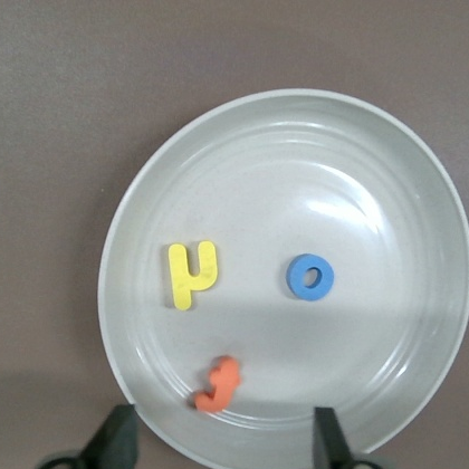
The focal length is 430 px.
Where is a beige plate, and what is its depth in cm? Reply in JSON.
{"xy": [377, 202], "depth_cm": 23.7}
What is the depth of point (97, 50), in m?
0.20
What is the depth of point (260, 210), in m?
0.23
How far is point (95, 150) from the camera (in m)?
0.21
